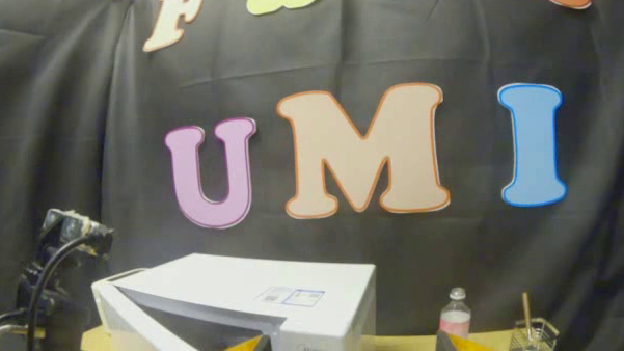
Point (x=577, y=196) appears at a camera distance of 559 millimetres.
As far as I can tell, point (x=223, y=211) is 802 millimetres from the camera.
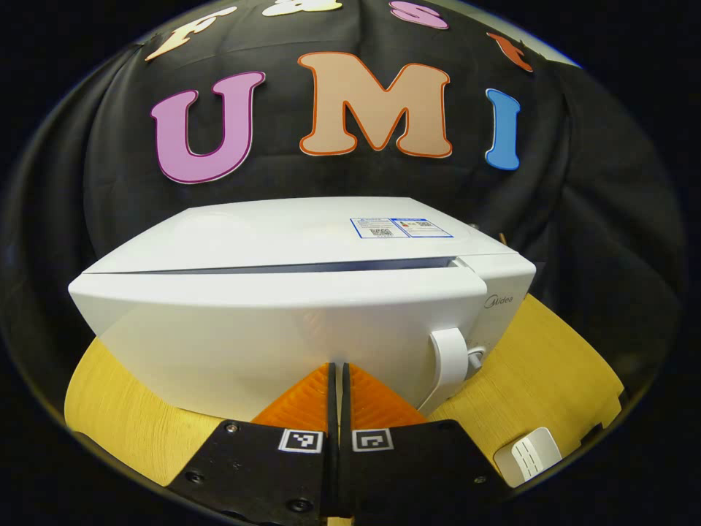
Point (x=322, y=294) appears at a camera distance of 113 millimetres.
As far as I can tell, point (x=268, y=169) is 422 millimetres from the camera.
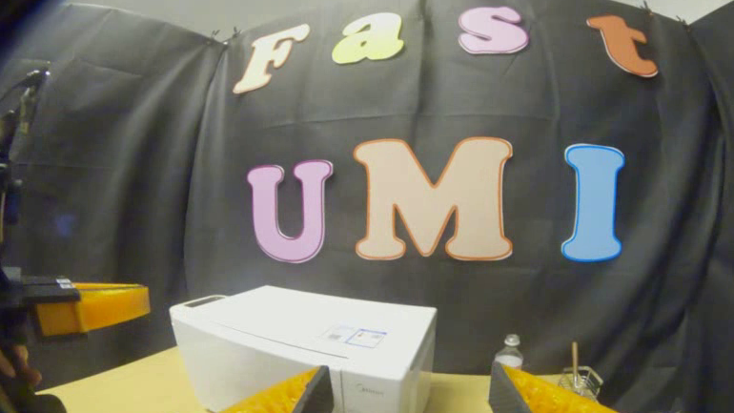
Point (x=157, y=186) appears at a camera distance of 875 millimetres.
As far as I can tell, point (x=443, y=405) is 481 millimetres from the camera.
